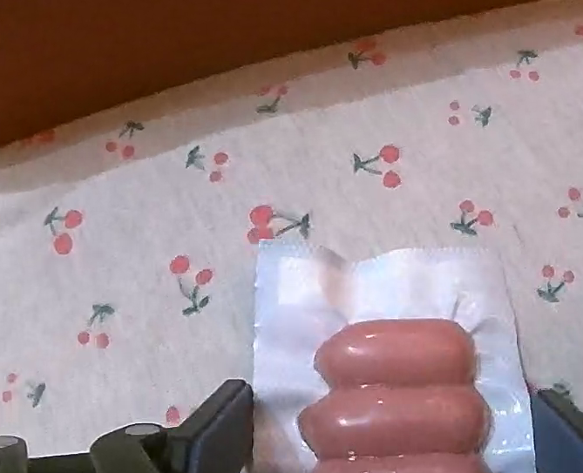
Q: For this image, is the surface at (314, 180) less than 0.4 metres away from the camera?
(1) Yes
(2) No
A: (1) Yes
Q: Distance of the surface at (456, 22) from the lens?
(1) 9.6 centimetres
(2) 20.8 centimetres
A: (2) 20.8 centimetres
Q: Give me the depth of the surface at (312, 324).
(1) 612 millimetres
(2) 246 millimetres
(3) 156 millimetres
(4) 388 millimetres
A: (3) 156 millimetres
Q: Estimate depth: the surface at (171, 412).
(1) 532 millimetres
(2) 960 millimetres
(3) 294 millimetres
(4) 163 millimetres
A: (4) 163 millimetres
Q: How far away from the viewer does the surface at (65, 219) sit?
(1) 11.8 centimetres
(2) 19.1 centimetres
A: (2) 19.1 centimetres
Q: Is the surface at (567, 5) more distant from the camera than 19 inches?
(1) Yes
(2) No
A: (2) No
